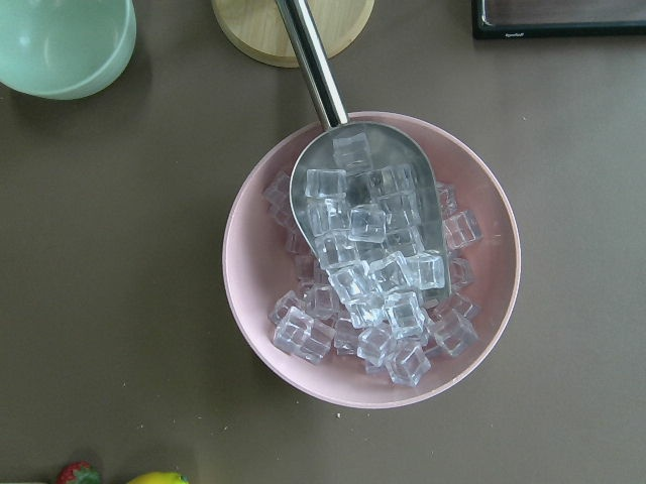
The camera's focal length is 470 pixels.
Q: i need the depth for the spot at pixel [11, 105]
Tell me briefly.
A: 17.2 in or so.
Q: What's the 3D distance the spot at pixel [479, 148] to the spot at pixel [43, 166]? Tell me briefly.
A: Close to 15.6 in.
Q: Range to the spot at pixel [43, 166]? Answer in a sentence.
A: I'd estimate 16.9 in.
Q: What depth does the camera see the spot at pixel [212, 97] at? Tell me briefly.
A: About 16.8 in.
Q: Does the gap between the lens and the spot at pixel [479, 148] exceed 40 in?
A: No
Q: How far is the spot at pixel [99, 91] from where the picture was taken? Answer in a sentence.
A: It's 17.0 in away.
